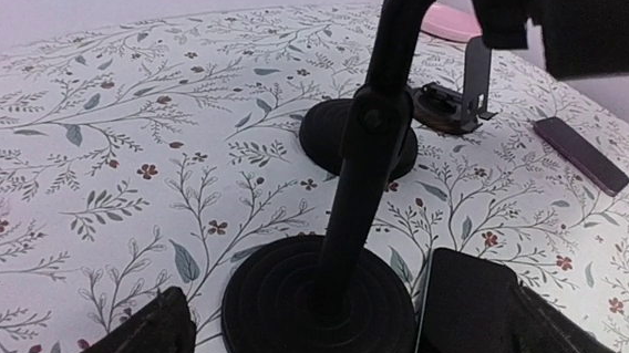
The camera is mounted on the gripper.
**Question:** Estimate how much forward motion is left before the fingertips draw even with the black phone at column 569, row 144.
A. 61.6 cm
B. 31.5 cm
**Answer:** B. 31.5 cm

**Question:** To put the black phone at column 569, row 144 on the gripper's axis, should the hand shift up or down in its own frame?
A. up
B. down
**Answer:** B. down

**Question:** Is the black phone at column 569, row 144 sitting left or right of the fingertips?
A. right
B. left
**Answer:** A. right

